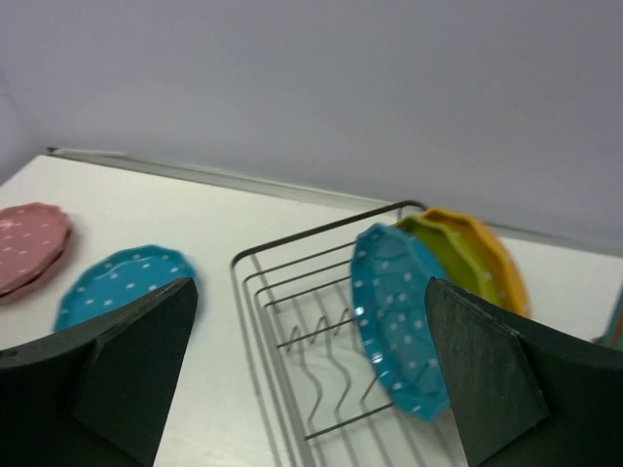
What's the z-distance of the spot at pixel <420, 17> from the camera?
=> About 0.43 metres.
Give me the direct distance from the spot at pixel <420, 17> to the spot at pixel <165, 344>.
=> About 0.45 metres.
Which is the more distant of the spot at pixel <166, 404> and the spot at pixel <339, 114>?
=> The spot at pixel <339, 114>.
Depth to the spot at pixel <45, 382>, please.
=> About 0.07 metres.
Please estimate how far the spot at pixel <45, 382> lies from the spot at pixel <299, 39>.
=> About 0.51 metres.
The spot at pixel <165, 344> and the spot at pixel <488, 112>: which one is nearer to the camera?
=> The spot at pixel <165, 344>.
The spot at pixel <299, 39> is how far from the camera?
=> About 0.49 metres.
